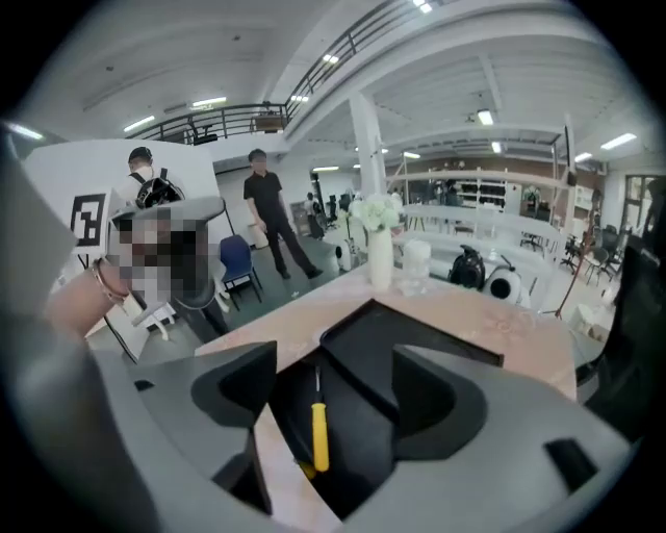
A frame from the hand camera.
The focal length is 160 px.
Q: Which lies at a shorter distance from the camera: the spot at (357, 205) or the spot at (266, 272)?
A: the spot at (357, 205)
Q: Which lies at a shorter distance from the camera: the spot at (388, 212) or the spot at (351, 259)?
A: the spot at (388, 212)
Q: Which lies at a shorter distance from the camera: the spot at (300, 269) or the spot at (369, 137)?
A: the spot at (369, 137)
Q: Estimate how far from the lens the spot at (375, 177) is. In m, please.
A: around 1.82 metres
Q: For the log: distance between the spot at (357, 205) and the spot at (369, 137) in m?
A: around 1.94 metres
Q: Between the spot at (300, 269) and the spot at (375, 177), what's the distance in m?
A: around 1.80 metres
